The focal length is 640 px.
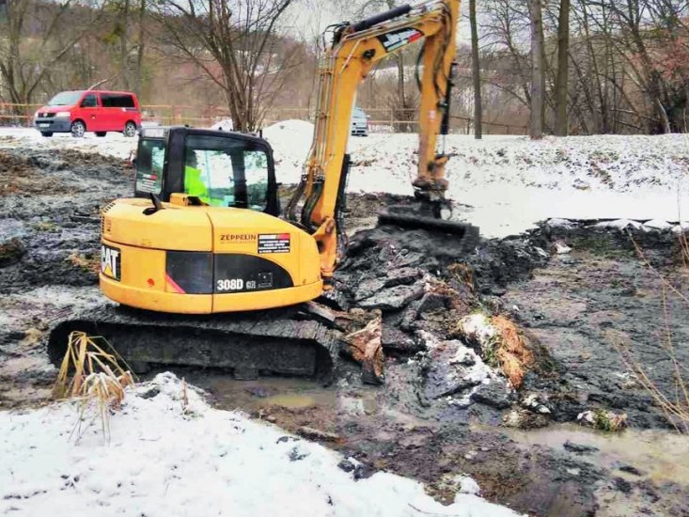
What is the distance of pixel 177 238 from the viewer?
17.4ft

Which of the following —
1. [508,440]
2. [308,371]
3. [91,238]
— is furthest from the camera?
[91,238]

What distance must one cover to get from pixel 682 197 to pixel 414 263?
834cm

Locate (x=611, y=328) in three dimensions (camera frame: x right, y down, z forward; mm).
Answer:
(3112, 817, 7566)

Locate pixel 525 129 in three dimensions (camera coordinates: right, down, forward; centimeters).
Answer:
(894, -638, 3188)

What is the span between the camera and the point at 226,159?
232 inches

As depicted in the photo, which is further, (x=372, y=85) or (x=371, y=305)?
(x=372, y=85)

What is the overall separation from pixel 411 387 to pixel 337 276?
3203 millimetres

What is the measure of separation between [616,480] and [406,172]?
13.8m

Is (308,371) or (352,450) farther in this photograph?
(308,371)

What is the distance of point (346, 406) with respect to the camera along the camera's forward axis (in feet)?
18.1

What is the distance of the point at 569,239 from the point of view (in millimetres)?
12544

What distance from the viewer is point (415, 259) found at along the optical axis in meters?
8.34

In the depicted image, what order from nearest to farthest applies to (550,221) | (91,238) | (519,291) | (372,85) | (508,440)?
(508,440)
(519,291)
(91,238)
(550,221)
(372,85)

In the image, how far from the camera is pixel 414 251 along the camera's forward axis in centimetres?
864

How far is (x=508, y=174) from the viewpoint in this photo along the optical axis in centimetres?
1626

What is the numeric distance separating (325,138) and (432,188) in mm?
2384

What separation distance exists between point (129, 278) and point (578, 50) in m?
27.8

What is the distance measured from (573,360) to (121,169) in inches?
591

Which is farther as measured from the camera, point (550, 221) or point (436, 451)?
point (550, 221)

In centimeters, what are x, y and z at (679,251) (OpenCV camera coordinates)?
(584, -12, 1136)

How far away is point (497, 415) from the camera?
5.33 m

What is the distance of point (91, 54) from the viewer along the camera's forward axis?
125ft
